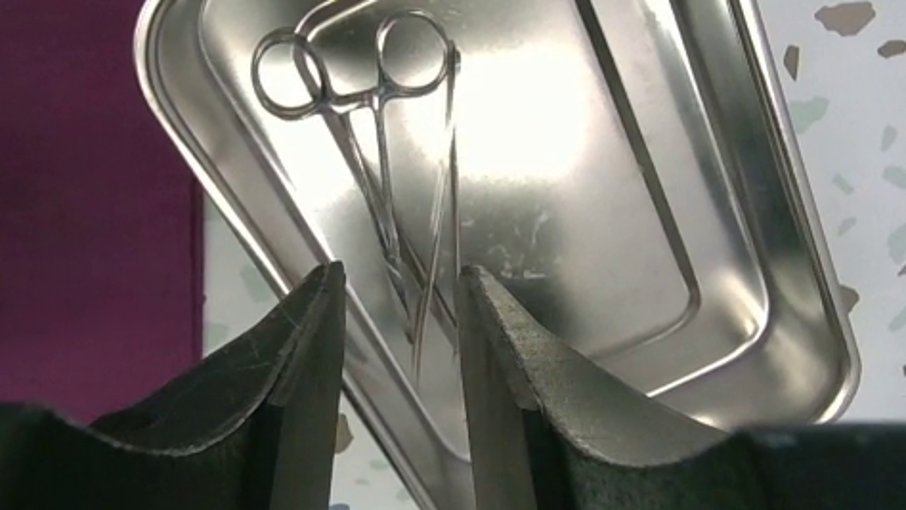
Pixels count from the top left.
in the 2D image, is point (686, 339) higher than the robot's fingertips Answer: Nope.
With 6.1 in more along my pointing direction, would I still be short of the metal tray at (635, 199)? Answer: nope
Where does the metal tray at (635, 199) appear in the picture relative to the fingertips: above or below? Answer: In the picture, the metal tray at (635, 199) is above the fingertips.
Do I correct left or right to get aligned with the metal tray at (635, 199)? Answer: Right, that's it.
